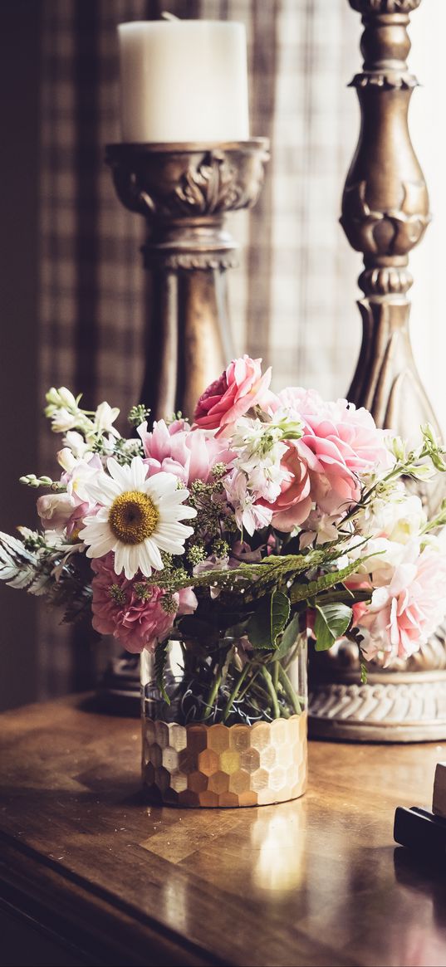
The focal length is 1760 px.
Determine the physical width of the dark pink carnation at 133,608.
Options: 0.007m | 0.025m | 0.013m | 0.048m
0.048m

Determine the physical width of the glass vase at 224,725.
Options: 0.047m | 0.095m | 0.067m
0.095m

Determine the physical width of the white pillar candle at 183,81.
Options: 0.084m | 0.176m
0.084m

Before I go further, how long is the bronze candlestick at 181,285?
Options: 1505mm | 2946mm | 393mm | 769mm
393mm

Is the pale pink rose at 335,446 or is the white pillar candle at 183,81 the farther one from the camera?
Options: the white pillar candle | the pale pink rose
the white pillar candle

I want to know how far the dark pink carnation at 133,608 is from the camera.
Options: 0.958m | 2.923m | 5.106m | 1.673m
0.958m

